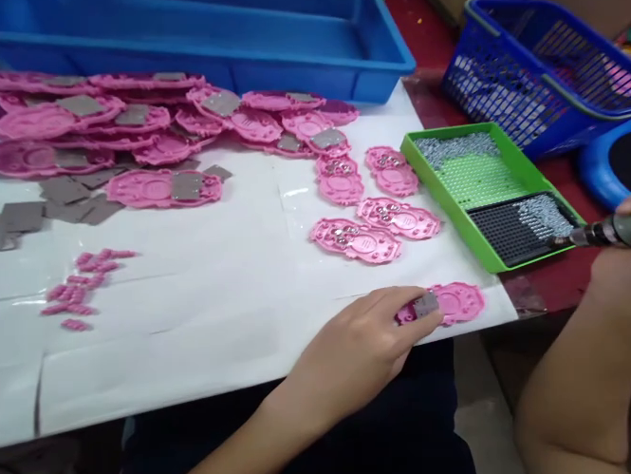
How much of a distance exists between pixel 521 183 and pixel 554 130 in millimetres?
87

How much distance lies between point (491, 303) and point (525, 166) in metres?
0.24

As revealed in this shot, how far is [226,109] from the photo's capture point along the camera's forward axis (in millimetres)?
345

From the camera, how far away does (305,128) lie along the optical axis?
0.37 meters

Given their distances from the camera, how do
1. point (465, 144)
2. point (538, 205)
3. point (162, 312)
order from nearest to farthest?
point (162, 312), point (538, 205), point (465, 144)

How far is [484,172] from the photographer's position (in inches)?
14.20

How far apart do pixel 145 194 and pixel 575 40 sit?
1.982ft

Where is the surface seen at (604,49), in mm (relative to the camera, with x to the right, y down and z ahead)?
(376, -328, 324)

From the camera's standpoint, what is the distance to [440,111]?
42.8 cm

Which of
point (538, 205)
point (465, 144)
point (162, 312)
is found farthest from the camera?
point (465, 144)

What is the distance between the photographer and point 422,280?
29.9 cm

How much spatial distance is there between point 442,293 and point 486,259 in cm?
6.8

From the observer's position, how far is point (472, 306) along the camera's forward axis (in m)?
0.28

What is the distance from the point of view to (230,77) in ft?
1.21

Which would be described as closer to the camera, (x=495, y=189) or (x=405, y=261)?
(x=405, y=261)

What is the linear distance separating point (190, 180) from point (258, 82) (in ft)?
0.59

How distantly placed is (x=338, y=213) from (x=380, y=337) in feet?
0.58

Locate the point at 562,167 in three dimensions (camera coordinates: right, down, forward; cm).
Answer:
(37.8, -14.2, 39.4)

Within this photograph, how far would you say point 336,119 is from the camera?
1.293 ft

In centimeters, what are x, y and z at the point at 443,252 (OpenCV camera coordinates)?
(14.3, 2.4, 31.2)

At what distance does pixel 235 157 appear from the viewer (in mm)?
363

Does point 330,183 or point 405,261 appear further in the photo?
point 330,183
